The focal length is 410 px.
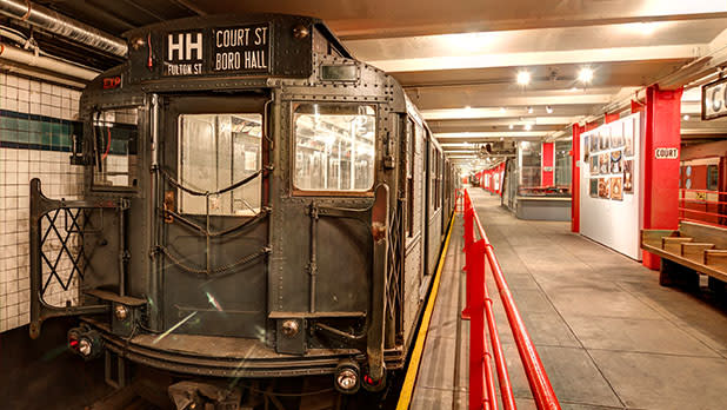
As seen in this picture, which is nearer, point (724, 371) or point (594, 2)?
point (724, 371)

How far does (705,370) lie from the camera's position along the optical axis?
13.7 ft

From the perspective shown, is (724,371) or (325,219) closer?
(325,219)

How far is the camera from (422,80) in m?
8.88

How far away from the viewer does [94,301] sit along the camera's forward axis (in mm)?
3971

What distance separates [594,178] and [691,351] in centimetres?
878

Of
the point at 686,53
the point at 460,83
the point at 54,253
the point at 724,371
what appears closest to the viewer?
the point at 724,371

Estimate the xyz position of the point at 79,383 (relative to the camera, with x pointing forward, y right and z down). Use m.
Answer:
(5.00, -3.47, 2.18)

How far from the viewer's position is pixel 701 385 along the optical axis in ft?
12.7

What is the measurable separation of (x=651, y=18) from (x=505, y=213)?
17609 millimetres

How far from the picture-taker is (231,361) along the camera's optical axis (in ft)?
10.5

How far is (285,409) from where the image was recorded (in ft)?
11.6

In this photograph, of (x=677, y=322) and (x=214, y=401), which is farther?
(x=677, y=322)

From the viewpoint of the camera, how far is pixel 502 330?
529 cm

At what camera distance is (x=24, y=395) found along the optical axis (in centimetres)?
462

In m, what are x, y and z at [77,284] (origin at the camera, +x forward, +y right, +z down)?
(5.26, -3.68, 1.02)

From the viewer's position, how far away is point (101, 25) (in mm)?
4953

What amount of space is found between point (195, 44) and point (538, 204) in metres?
17.6

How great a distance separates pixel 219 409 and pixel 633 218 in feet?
32.3

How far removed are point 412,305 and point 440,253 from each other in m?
6.18

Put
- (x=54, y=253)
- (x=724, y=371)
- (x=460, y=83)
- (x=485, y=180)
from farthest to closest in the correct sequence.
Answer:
1. (x=485, y=180)
2. (x=460, y=83)
3. (x=54, y=253)
4. (x=724, y=371)

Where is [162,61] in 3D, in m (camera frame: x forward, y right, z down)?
(3.56, -1.74, -1.24)

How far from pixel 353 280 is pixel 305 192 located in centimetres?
84
